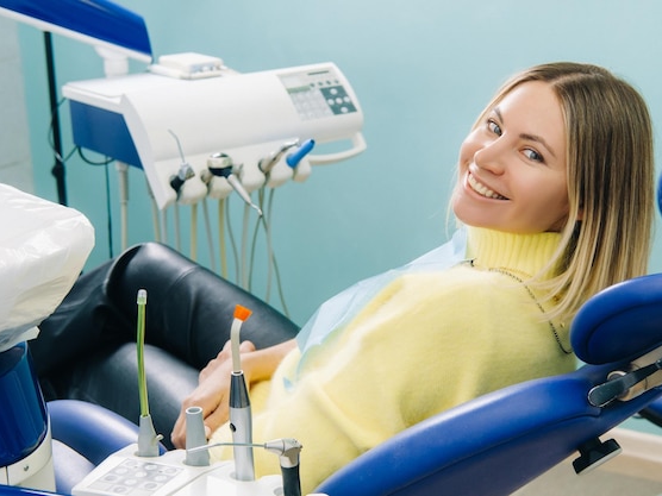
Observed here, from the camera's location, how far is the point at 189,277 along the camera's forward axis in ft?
6.63

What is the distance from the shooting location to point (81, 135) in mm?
2406

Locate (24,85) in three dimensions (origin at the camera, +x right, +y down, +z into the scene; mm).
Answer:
(-972, -517, 3192)

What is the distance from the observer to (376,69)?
264 cm

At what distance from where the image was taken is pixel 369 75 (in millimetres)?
2658

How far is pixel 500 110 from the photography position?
142cm

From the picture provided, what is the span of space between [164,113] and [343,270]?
0.90 m

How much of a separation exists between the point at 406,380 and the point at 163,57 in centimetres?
150

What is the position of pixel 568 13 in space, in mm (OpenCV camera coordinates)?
(551, -544, 2337)

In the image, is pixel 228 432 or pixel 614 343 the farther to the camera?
pixel 228 432

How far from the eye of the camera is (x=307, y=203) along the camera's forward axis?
286cm

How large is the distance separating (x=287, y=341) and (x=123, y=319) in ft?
1.60

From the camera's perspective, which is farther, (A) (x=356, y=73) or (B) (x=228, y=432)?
(A) (x=356, y=73)

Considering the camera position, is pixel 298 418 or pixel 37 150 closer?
pixel 298 418

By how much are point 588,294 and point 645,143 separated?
0.22m

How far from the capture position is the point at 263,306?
1.93 m

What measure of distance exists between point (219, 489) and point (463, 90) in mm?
1692

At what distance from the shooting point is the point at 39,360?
203cm

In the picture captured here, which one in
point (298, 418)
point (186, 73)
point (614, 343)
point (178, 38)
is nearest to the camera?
point (614, 343)

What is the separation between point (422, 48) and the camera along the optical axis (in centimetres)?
255

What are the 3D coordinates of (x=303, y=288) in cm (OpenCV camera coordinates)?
(-8, 12, 295)

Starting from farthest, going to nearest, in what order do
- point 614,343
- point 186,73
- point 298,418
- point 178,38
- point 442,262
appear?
point 178,38
point 186,73
point 442,262
point 298,418
point 614,343

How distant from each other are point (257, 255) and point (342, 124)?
2.37ft
